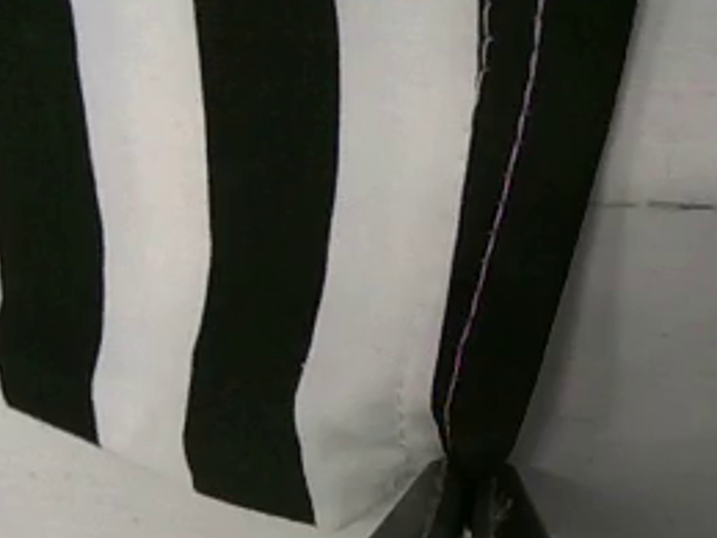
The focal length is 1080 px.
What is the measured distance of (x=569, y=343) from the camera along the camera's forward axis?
5.26 inches

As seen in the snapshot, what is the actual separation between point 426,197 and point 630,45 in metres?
0.032

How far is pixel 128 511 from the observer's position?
0.184 m

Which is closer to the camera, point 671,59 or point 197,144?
point 671,59

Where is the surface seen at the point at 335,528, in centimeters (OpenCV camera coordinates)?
(-0.3, 3.9, 16.2)

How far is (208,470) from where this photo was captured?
16.8 cm

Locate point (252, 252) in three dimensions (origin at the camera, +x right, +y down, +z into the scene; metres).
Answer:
(-0.014, -0.002, 0.150)

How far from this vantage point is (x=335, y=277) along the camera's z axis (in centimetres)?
14.5

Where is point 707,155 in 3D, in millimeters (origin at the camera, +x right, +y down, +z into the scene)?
(39, -13, 117)

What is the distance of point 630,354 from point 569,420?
13 mm

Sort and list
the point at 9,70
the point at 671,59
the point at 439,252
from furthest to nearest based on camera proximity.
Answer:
1. the point at 9,70
2. the point at 439,252
3. the point at 671,59

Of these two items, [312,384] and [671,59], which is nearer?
[671,59]

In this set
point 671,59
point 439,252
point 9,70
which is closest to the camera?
point 671,59

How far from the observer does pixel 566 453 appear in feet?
0.458

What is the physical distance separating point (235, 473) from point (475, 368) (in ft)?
0.153

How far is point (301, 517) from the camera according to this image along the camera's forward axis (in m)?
0.164

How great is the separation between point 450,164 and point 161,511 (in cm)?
8.3

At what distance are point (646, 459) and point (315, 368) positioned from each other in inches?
1.85

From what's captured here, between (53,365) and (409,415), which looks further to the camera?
(53,365)

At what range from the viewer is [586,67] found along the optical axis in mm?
119

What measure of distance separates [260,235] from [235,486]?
4.2cm

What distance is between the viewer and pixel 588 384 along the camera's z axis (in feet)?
0.441

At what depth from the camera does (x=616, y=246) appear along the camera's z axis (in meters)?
0.126
